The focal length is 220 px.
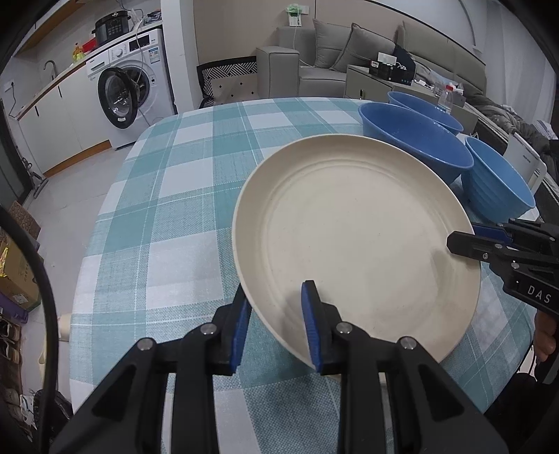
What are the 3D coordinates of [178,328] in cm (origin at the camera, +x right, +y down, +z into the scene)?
(-8.2, 8.0, 15.1)

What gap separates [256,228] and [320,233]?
0.047 metres

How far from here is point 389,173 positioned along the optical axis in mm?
183

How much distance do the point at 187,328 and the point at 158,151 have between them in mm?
322

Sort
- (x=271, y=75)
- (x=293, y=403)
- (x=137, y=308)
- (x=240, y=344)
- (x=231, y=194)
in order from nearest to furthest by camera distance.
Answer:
(x=240, y=344) → (x=293, y=403) → (x=137, y=308) → (x=231, y=194) → (x=271, y=75)

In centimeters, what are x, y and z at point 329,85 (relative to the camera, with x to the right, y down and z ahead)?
(32.7, -92.2, 109.3)

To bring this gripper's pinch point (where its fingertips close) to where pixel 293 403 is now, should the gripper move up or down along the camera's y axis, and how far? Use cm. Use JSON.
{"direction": "down", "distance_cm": 8.8}

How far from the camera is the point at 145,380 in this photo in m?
0.046

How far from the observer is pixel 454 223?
14.8 centimetres

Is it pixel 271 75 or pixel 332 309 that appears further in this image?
pixel 271 75

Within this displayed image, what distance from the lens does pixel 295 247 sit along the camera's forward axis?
14.8 centimetres

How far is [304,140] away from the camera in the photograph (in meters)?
0.170

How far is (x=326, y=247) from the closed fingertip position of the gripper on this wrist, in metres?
0.047

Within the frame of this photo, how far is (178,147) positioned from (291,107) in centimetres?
27.1

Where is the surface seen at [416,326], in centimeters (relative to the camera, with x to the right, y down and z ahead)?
(10.0, 6.8, 11.9)

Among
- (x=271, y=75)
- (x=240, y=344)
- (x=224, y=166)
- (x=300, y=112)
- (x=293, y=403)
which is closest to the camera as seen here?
(x=240, y=344)

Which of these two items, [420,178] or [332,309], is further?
[420,178]

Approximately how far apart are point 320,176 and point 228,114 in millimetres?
350

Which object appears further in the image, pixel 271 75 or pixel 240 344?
pixel 271 75

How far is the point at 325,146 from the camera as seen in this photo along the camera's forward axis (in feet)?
0.587

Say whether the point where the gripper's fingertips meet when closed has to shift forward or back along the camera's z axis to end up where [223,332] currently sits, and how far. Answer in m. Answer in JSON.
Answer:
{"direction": "back", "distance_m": 0.053}

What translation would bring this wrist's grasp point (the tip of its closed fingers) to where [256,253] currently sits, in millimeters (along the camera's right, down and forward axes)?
(-13, -21, 6)

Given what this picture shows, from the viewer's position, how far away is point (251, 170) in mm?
278

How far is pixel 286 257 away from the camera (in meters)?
0.143

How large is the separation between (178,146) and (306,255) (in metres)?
0.321

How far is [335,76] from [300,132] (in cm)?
125.6

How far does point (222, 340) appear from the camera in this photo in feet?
0.243
